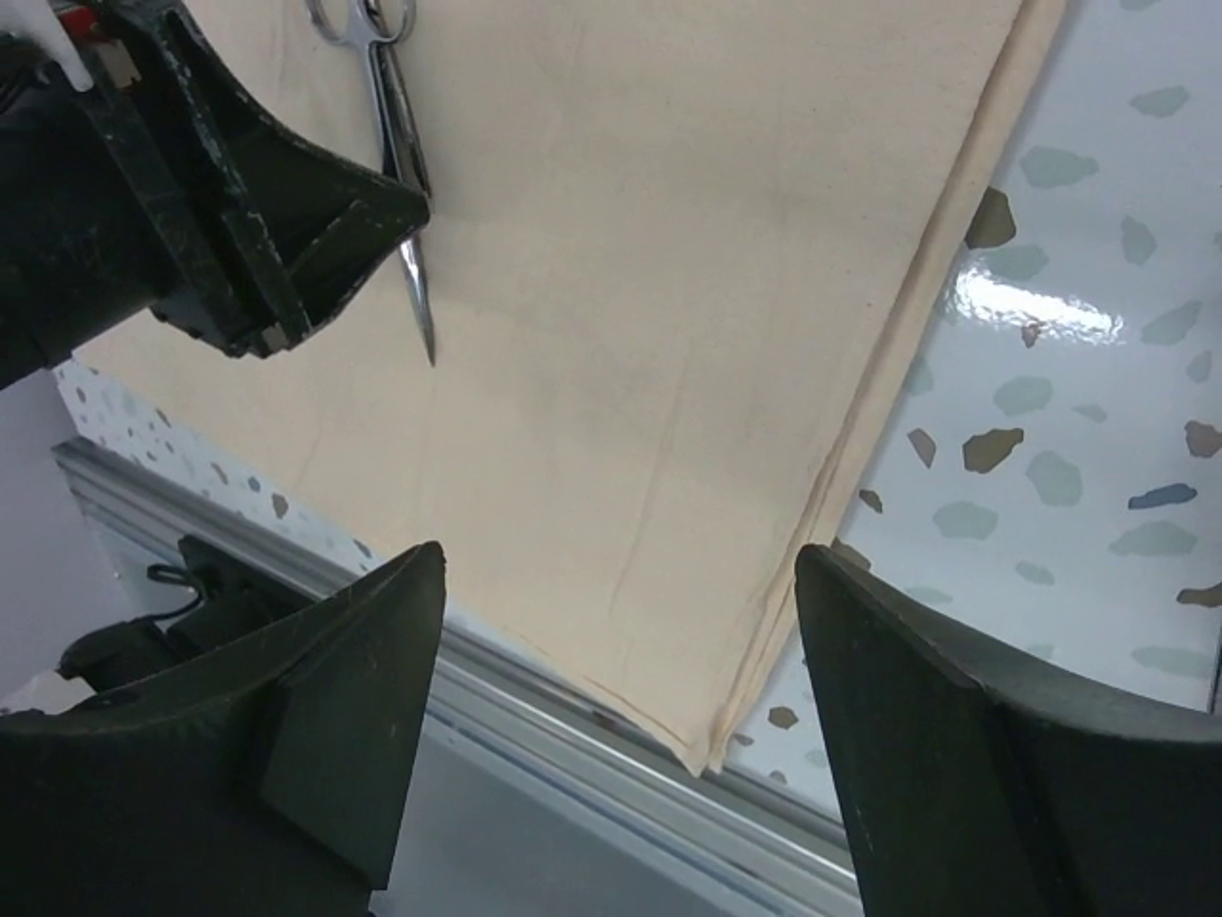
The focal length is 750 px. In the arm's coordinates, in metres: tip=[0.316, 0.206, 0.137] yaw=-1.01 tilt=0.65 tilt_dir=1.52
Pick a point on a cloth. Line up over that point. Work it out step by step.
Cloth: pixel (707, 201)
Where the gripper would land: (828, 364)
Gap right in the picture ≈ -0.045 m
Gap up in the picture ≈ 0.046 m
Picture right, in the arm's axes = (cos(yaw), sin(yaw)) = (cos(-1.01), sin(-1.01)) = (0.532, -0.847)
Picture up, in the arm's axes = (-sin(yaw), cos(yaw)) = (0.847, 0.532)
Move = gap right · picture right + gap up · picture up = -0.045 · (0.532, -0.847) + 0.046 · (0.847, 0.532) = (0.015, 0.063) m
Goal = tip + move = (0.316, 0.206) + (0.015, 0.063) = (0.331, 0.269) m
Length of the move = √(0.015² + 0.063²) = 0.065 m
Already lined up (within 0.02 m)? 0.065 ≥ 0.02, so no
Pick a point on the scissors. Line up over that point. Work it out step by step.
Scissors: pixel (367, 33)
Where the gripper would land: (828, 364)
Gap right in the picture ≈ -0.183 m
Gap up in the picture ≈ 0.094 m
Picture right, in the arm's axes = (cos(yaw), sin(yaw)) = (cos(-1.01), sin(-1.01)) = (0.532, -0.847)
Picture up, in the arm's axes = (-sin(yaw), cos(yaw)) = (0.847, 0.532)
Move = gap right · picture right + gap up · picture up = -0.183 · (0.532, -0.847) + 0.094 · (0.847, 0.532) = (-0.018, 0.205) m
Goal = tip + move = (0.316, 0.206) + (-0.018, 0.205) = (0.298, 0.411) m
Length of the move = √((-0.018)² + 0.205²) = 0.206 m
Already lined up (within 0.02 m)? 0.206 ≥ 0.02, so no
